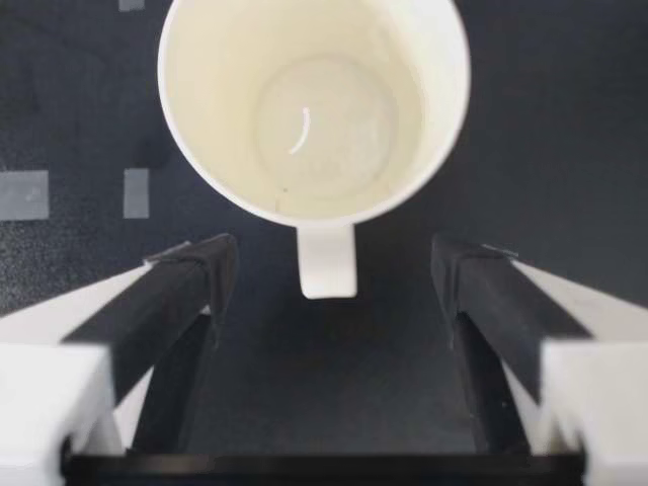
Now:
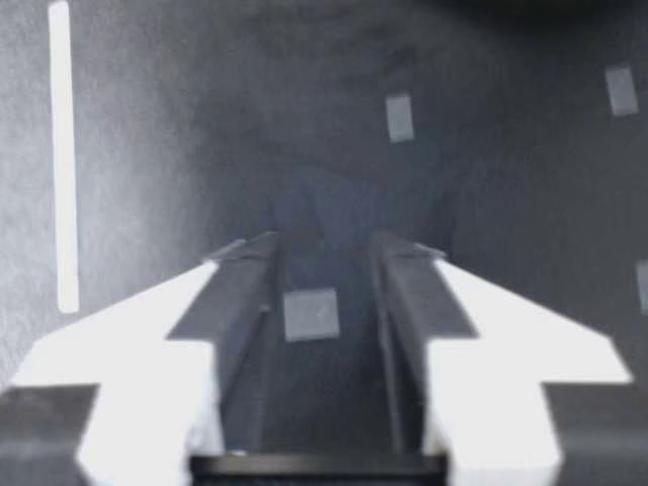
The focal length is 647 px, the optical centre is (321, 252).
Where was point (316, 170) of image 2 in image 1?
[36, 39]
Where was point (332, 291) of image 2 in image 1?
[44, 173]
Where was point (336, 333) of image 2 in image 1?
[45, 216]
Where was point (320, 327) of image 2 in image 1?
[29, 209]
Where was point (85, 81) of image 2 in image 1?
out of view
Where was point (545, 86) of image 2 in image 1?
out of view
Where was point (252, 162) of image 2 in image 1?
out of view
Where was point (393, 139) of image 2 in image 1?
[121, 13]
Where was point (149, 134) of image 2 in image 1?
out of view
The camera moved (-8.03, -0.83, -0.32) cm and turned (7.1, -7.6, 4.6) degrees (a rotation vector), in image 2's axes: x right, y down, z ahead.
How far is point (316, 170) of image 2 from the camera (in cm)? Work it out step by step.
Same point in image 1: (36, 39)
Lens distortion: small
With the camera's turn undone = (36, 39) rotated by (-7.1, 7.6, -4.6) degrees = (128, 151)
Parallax in x = 128 - 316 = -188 px
Pixels from centre = 128 - 321 = -193 px
Depth = (focal length * move right - pixels from centre * move ahead) / parallax = (647 * (-8.03) - (-193) * (-0.32)) / (-188) = (-5195.41 - 61.76) / (-188) = -5257.17 / (-188) = 28.0 cm
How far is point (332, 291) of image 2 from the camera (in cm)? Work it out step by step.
Same point in image 1: (44, 173)
Lens distortion: small
With the camera's turn undone = (44, 173) rotated by (-7.1, 7.6, -4.6) degrees = (140, 273)
Parallax in x = 140 - 332 = -192 px
Pixels from centre = 140 - 321 = -181 px
Depth = (focal length * move right - pixels from centre * move ahead) / parallax = (647 * (-8.03) - (-181) * (-0.32)) / (-192) = (-5195.41 - 57.92) / (-192) = -5253.33 / (-192) = 27.4 cm
